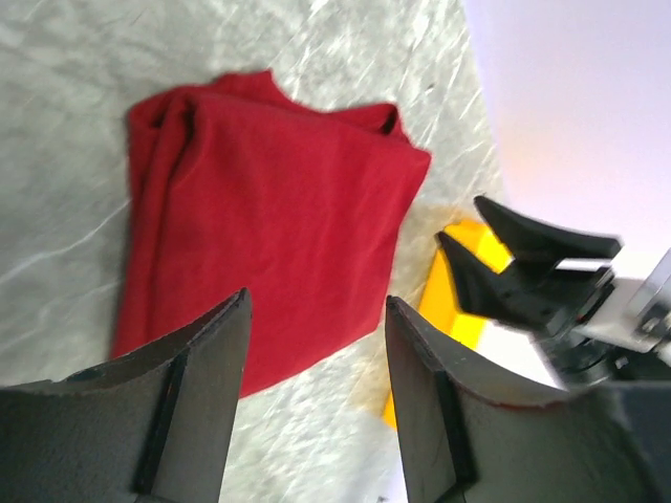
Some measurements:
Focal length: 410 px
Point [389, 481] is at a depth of 90.5 cm.
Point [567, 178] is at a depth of 65.9 cm.
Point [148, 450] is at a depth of 6.9 cm.
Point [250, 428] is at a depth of 37.2 cm.
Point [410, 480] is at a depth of 9.8 cm.
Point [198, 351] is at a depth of 9.2 cm.
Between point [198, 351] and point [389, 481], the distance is 95.9 cm.
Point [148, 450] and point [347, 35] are 29.8 cm apart.
